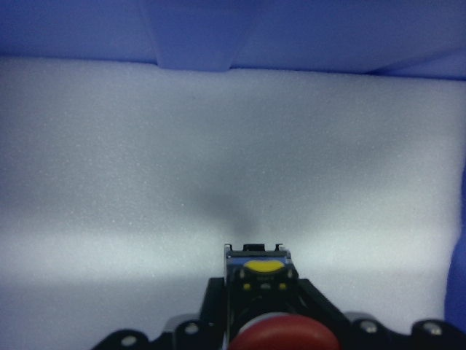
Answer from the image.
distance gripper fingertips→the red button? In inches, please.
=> about 2.4 inches
